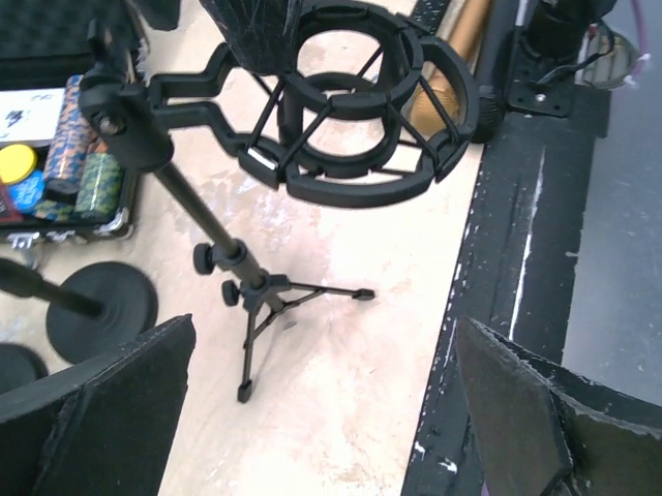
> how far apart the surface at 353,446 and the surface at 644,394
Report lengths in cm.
26.2 cm
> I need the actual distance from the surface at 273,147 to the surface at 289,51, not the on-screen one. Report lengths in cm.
3.1 cm
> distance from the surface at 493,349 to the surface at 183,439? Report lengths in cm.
37.9 cm
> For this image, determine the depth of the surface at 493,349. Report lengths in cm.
10.9 cm
